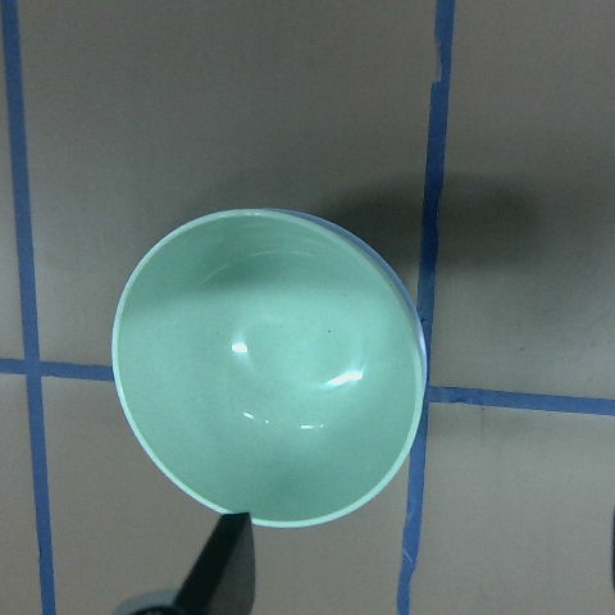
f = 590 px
**Question:** For this image, determine the depth of the green bowl near column 267, row 415. In cm, please. Return JSON.
**Answer:** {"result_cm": 34}

**Question:** teleop check: sideways distance from claw to the green bowl near column 267, row 415? In cm, please. Return JSON. Use signs: + is left.
**Answer:** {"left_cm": 8}

